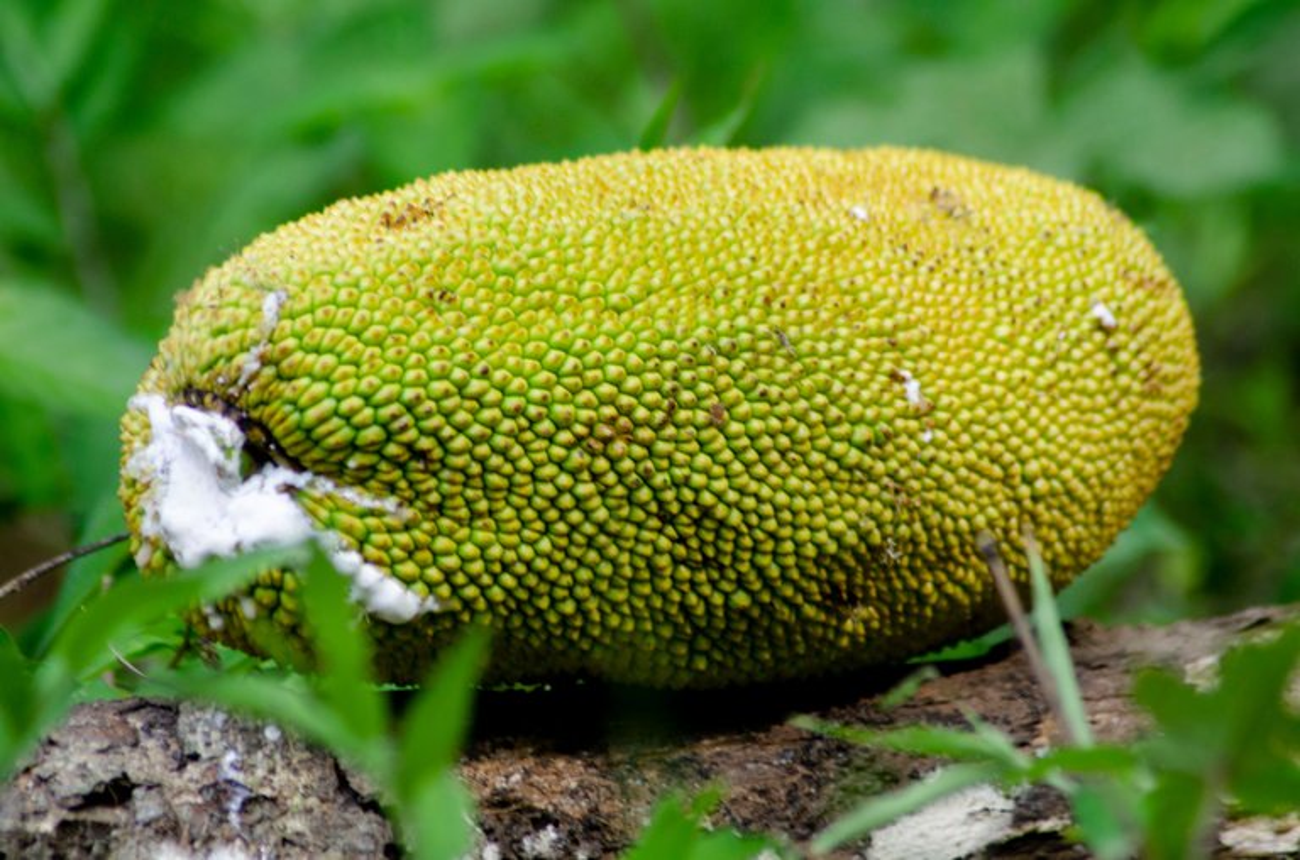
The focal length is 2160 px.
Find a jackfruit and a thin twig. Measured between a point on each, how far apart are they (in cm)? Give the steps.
Jackfruit: pixel (671, 412), depth ≈ 83.9 cm
Thin twig: pixel (1023, 627), depth ≈ 67.8 cm
Difference in the image plane ≈ 12.9 cm
Depth difference = 83.9 - 67.8 = 16.1 cm
Total distance = √(difference in the image plane² + depth difference²) = √(12.9² + 16.1²) = 20.6 cm
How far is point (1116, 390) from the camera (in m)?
0.932
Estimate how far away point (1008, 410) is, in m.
0.898
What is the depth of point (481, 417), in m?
0.821
